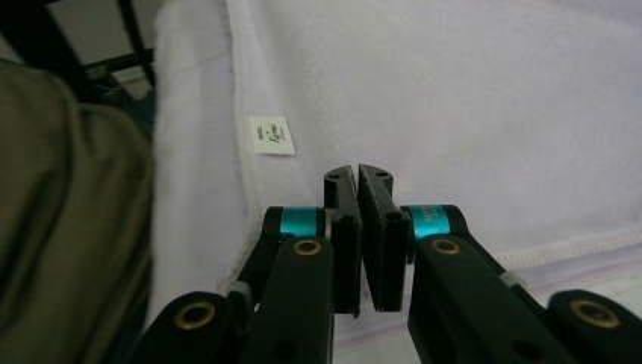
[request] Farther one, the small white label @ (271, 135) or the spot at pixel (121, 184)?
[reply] I'd go with the spot at pixel (121, 184).
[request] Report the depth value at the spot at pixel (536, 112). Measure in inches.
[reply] Estimated at 8 in.
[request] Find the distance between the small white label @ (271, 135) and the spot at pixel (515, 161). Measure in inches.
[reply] Roughly 5 in.
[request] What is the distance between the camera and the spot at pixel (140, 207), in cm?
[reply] Close to 27 cm.
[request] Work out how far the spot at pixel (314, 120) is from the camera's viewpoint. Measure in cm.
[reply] The spot at pixel (314, 120) sits about 20 cm away.
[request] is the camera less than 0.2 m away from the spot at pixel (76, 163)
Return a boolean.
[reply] false
